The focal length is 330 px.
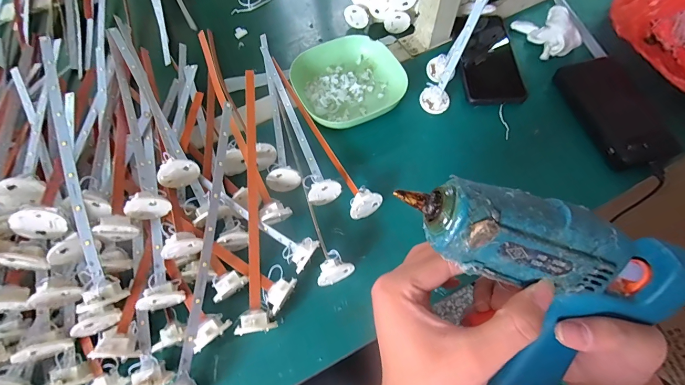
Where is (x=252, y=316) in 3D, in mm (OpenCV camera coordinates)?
(-83, 116, 311)

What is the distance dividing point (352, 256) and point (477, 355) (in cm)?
20.1

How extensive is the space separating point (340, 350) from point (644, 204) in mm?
525

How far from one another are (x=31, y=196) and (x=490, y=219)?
0.409 m

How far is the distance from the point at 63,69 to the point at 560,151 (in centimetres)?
73.0

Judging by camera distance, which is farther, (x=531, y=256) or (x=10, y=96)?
(x=10, y=96)

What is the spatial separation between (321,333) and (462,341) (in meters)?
0.188

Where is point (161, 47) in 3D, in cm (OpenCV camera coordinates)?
(-29.1, -23.2, 53.4)

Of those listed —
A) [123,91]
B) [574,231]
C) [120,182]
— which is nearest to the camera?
[574,231]

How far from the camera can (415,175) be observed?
0.411 meters

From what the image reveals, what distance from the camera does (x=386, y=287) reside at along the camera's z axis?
20.8 cm

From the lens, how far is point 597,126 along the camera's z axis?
0.402m

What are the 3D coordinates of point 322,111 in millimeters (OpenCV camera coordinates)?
(-27, -107, 444)

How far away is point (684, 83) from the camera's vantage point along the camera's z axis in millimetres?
397

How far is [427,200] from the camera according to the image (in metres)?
0.173

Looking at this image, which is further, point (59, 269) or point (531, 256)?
point (59, 269)

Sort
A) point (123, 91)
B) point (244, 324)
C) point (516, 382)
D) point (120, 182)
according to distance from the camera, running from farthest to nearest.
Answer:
point (123, 91) → point (120, 182) → point (244, 324) → point (516, 382)

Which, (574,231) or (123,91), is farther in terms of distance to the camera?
(123,91)

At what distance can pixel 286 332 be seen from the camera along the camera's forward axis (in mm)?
332

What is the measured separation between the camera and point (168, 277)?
1.055ft

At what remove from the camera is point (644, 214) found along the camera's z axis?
0.515m

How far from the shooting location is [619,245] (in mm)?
173

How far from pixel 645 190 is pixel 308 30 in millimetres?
513
